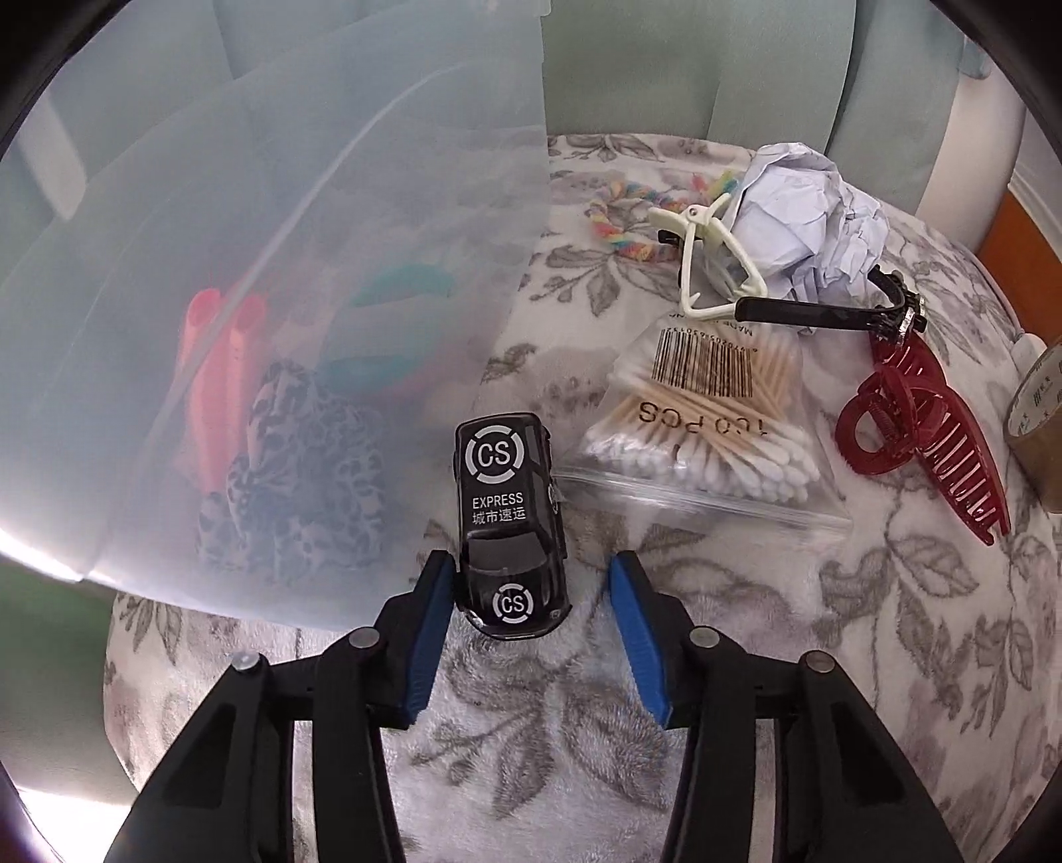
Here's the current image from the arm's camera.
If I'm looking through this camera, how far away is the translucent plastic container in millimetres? 78
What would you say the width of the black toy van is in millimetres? 31
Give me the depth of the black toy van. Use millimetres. 116
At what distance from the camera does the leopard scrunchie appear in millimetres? 101
